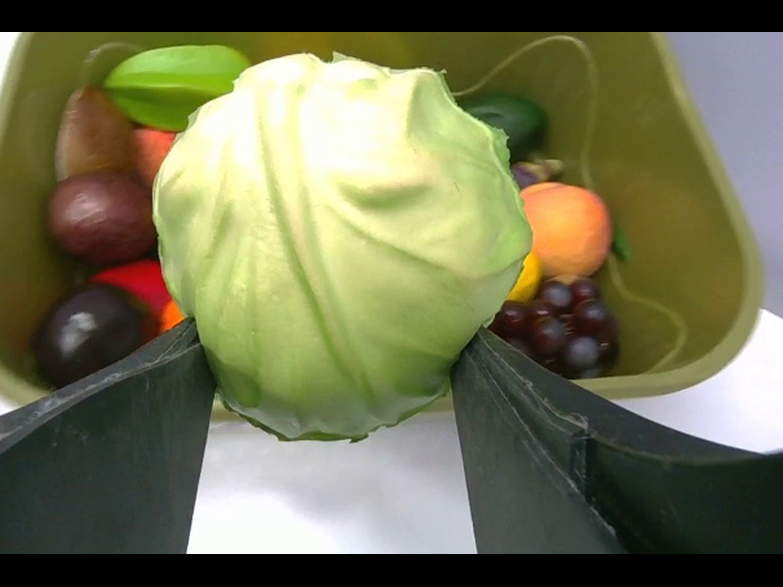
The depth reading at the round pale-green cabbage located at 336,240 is 107 millimetres.
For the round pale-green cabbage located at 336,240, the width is 80 millimetres.
